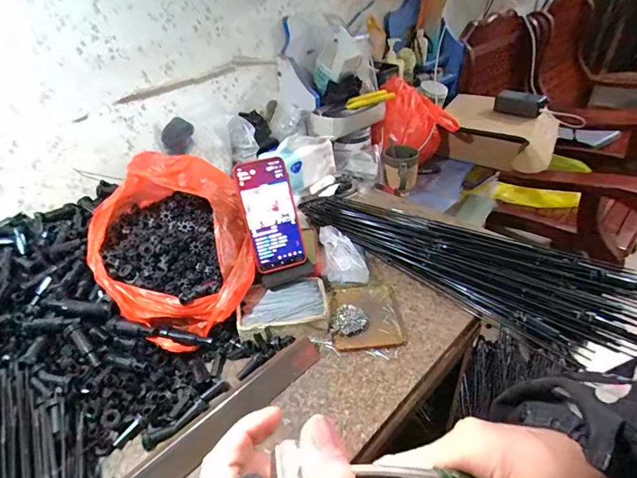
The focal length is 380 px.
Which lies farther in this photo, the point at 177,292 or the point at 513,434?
the point at 177,292

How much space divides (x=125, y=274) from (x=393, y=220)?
1.523 feet

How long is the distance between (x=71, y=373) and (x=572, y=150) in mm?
2185

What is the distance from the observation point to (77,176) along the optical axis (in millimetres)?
712

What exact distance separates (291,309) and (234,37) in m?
0.645

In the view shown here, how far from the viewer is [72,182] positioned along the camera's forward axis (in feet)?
2.329

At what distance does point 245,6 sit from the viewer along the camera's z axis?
832mm

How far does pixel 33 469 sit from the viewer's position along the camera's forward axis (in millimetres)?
374

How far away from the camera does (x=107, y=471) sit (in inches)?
16.03

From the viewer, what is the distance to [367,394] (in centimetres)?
46.4

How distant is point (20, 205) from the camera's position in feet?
2.185

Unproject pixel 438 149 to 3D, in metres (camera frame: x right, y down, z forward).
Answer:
(0.327, -0.244, 1.028)

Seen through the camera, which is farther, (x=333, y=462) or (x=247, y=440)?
(x=247, y=440)

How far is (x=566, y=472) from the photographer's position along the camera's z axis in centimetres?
22.3

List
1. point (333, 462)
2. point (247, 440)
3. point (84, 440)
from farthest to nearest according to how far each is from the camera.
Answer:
point (84, 440)
point (247, 440)
point (333, 462)

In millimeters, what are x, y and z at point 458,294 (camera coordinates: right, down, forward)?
(214, 86, 577)

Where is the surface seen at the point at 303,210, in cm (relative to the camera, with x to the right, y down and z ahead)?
(-3.2, -6.0, 78.7)

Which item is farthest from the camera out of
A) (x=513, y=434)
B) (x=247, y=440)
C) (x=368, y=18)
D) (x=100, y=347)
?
(x=368, y=18)

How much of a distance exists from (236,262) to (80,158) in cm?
41.8

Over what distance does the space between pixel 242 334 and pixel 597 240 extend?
160.7 centimetres

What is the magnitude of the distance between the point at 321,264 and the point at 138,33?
54.9cm

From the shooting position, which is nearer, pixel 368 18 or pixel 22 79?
pixel 22 79

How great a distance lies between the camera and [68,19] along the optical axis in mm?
619
